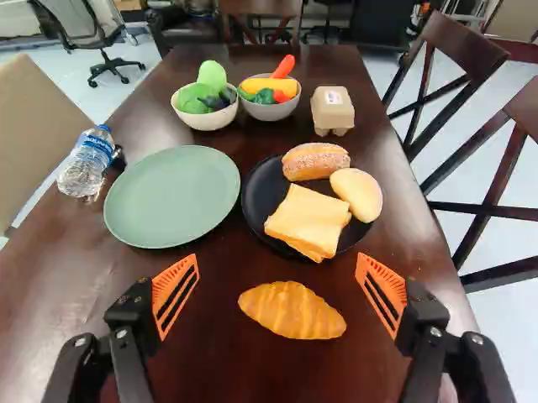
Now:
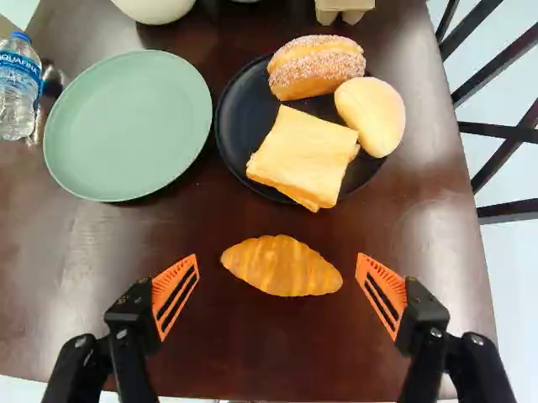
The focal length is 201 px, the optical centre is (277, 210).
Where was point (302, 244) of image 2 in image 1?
[309, 290]
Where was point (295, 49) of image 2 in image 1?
[301, 150]
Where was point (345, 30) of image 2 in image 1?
[335, 141]
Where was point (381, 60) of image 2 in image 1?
[362, 161]
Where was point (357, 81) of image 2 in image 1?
[345, 170]
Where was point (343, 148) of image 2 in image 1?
[338, 213]
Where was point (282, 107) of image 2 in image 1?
[292, 184]
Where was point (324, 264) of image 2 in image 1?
[328, 308]
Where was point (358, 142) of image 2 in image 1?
[349, 210]
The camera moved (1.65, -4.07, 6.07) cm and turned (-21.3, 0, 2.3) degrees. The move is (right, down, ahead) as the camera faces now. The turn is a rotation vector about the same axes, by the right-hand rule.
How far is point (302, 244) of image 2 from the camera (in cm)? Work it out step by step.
Same point in image 1: (309, 290)
Lens distortion: small
With the camera's turn undone = (309, 290) rotated by (21.3, 0, -2.3) degrees = (308, 210)
Shift in y = 210 - 244 = -34 px
Pixels from centre = 210 - 210 = 0 px
Depth = (focal length · move down - pixels from centre · move ahead) / shift = (201 · (-4.07) - 0 · 6.07) / (-34) = (-818.07 - 0) / (-34) = -818.07 / (-34) = 24.1 cm
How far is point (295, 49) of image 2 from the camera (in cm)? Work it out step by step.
Same point in image 1: (301, 150)
Lens distortion: small
With the camera's turn undone = (301, 150) rotated by (21.3, 0, -2.3) degrees = (301, 52)
Shift in x = 301 - 295 = 6 px, too small to triangulate
Estimated depth ≈ 26.2 cm
